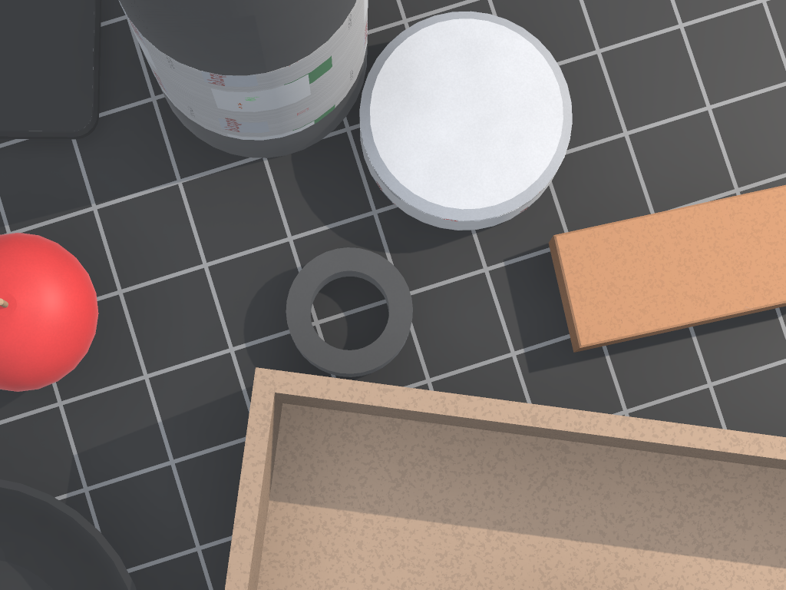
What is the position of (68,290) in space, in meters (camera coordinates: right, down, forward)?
(-0.125, -0.002, 0.766)

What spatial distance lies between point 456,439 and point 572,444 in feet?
0.16

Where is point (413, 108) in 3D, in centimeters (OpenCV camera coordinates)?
(0.8, -7.4, 78.9)

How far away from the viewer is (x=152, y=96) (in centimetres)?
82.4

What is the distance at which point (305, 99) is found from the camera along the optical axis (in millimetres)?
732

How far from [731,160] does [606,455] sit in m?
0.13

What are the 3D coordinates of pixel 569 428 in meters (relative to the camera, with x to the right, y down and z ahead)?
(0.065, 0.049, 0.737)

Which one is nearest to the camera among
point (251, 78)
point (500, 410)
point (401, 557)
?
point (251, 78)

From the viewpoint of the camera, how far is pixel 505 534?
0.80 meters

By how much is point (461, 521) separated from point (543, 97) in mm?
173

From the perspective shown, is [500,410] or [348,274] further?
[348,274]

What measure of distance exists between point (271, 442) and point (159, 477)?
7.0 cm

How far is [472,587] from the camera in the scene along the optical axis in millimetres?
801

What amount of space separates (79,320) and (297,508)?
0.12 m

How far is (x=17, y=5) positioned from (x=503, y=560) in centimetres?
30.2

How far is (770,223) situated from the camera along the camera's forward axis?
0.80m

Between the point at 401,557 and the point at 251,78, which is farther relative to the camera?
the point at 401,557

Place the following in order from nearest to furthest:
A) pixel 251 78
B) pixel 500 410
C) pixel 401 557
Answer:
1. pixel 251 78
2. pixel 500 410
3. pixel 401 557

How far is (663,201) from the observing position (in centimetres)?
82.2

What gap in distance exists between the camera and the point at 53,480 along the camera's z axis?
0.81 m

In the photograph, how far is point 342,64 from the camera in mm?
726

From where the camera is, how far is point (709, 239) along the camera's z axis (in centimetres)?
79.7
